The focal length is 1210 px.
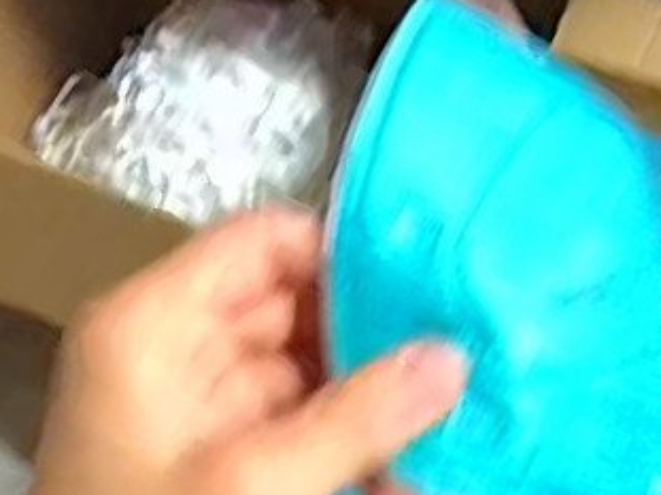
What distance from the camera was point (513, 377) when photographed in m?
0.282

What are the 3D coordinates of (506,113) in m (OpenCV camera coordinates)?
(0.044, -0.033, 0.299)

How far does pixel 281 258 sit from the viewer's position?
29.7cm

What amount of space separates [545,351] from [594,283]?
26 mm

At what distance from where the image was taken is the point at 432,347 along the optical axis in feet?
0.924

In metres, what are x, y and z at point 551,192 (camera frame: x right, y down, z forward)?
(0.055, -0.014, 0.298)

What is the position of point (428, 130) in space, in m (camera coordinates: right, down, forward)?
(0.024, -0.028, 0.291)

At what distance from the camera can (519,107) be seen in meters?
0.301

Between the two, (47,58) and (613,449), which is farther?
(47,58)

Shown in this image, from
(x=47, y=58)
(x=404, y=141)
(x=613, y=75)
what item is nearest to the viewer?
(x=404, y=141)

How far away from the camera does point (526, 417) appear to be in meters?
0.282

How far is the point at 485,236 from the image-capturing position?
0.949 ft

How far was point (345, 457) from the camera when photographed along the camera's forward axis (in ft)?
0.883

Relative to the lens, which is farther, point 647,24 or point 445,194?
point 647,24

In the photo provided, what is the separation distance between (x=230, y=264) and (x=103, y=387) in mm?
41

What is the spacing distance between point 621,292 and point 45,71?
2.704ft

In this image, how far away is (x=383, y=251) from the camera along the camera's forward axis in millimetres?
283

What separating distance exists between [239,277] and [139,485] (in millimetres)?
55

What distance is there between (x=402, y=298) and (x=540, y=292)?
0.034 meters

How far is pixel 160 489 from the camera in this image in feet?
0.848

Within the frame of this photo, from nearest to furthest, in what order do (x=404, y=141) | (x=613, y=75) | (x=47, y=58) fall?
(x=404, y=141) < (x=613, y=75) < (x=47, y=58)

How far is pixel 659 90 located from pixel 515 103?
0.658m

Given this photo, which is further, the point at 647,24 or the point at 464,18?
the point at 647,24
